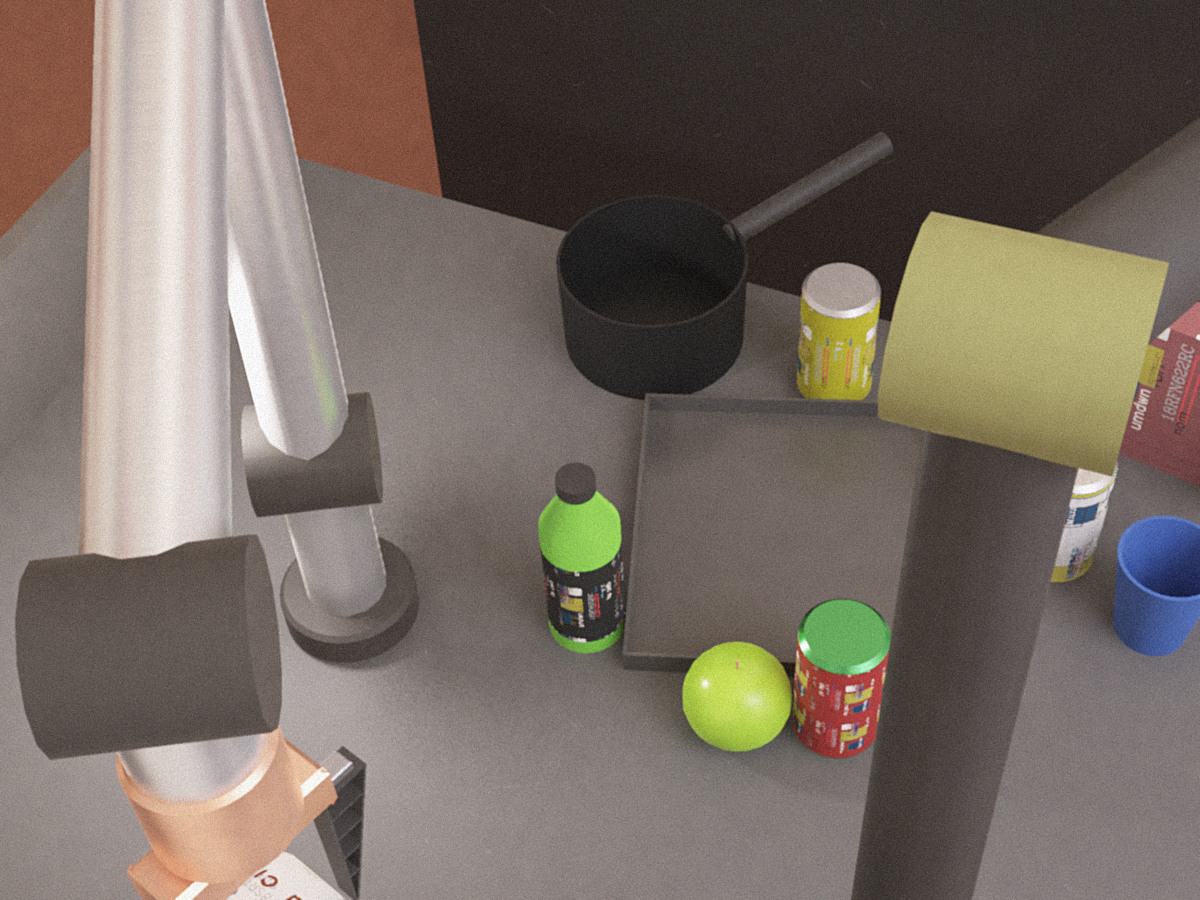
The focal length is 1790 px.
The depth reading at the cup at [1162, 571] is 4.6 feet.
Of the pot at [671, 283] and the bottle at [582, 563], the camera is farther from the pot.
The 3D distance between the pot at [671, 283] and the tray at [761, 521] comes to 1.0 feet.
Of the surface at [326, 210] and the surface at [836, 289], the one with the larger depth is the surface at [326, 210].
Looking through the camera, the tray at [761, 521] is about 4.9 feet away.
